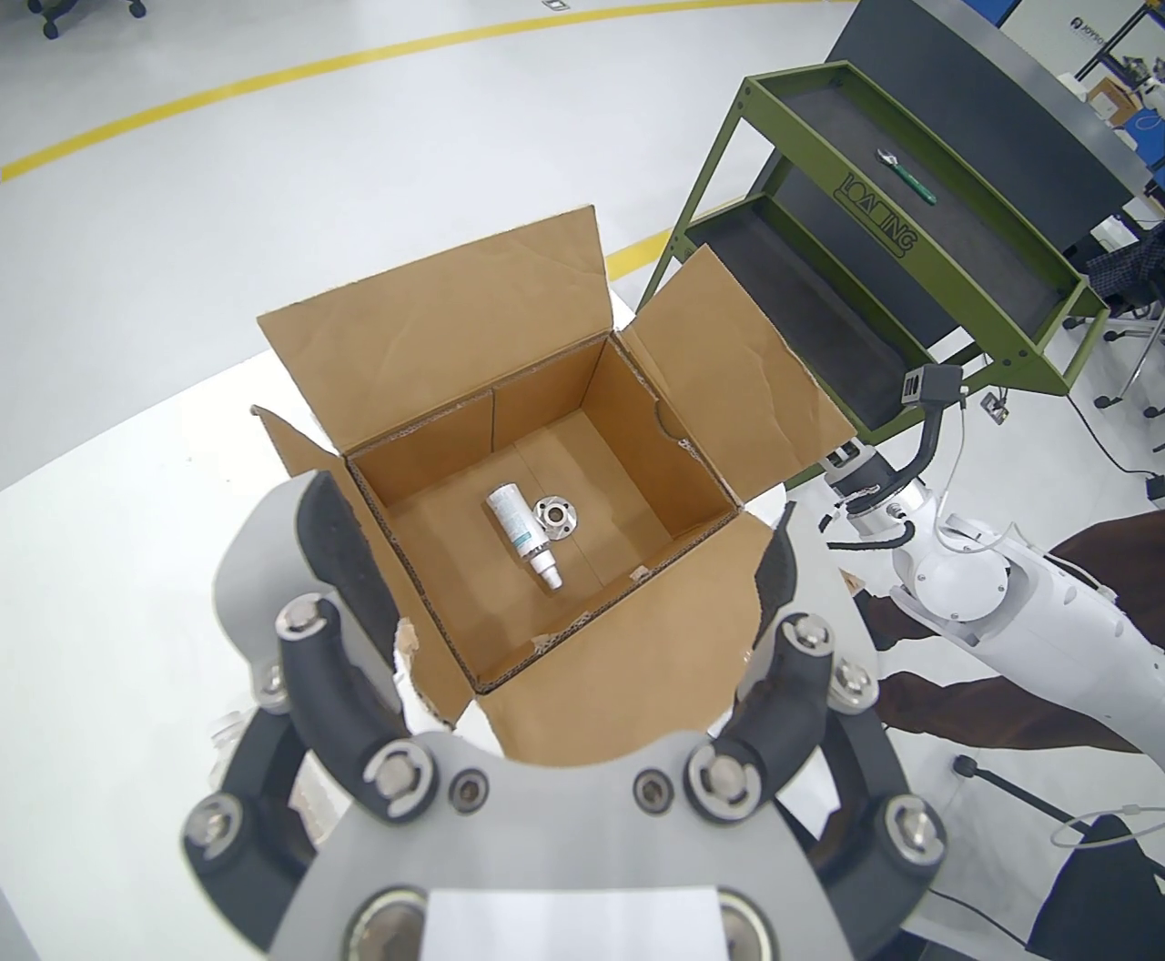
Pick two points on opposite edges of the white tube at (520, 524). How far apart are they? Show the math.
Physical size ≈ 13.5 cm
Opposite edges: (498, 487), (558, 588)
Apparent size = √((558 − 498)² + (588 − 487)²) = 117 px
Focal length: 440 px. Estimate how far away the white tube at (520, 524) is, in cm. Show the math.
Depth = focal length × physical size / apparent size = 440 × 13.5 / 117 = 50.8 cm
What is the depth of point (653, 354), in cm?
45.9
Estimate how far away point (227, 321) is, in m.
1.199
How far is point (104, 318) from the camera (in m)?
1.120
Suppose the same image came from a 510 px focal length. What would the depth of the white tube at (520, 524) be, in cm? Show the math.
Depth = focal length × physical size / apparent size = 510 × 13.5 / 117 = 58.8 cm
